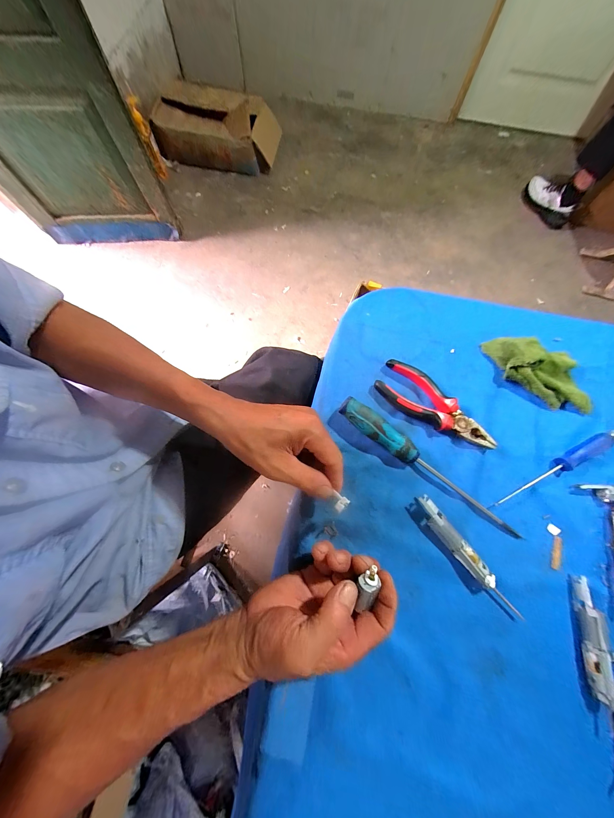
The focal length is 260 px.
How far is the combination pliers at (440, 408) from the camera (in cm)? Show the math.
Edge pixels: (386, 366), (492, 437)
Real span parallel to the image plane ≈ 16.3 cm
Span in pixels = √((492 - 386)² + (437 - 366)²) = 128 px
Distance from the camera = focal length × real span / span in pixels = 260 × 16.3 / 128 = 33.1 cm
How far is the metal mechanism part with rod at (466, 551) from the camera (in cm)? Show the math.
Edge pixels: (416, 498), (519, 618)
Real span parallel to the image plane ≈ 17.4 cm
Span in pixels = √((519 - 416)² + (618 - 498)²) = 158 px
Distance from the camera = focal length × real span / span in pixels = 260 × 17.4 / 158 = 28.6 cm
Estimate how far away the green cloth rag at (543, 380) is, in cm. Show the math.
Edge pixels: (484, 342), (592, 411)
Real span parallel to the image plane ≈ 16.7 cm
Span in pixels = √((592 - 484)² + (411 - 342)²) = 128 px
Distance from the camera = focal length × real span / span in pixels = 260 × 16.7 / 128 = 33.9 cm
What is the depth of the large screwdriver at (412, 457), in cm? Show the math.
Edge pixels: (342, 403), (521, 537)
Real span parallel to the image plane ≈ 26.2 cm
Span in pixels = √((521 - 342)² + (537 - 403)²) = 224 px
Distance from the camera = focal length × real span / span in pixels = 260 × 26.2 / 224 = 30.4 cm
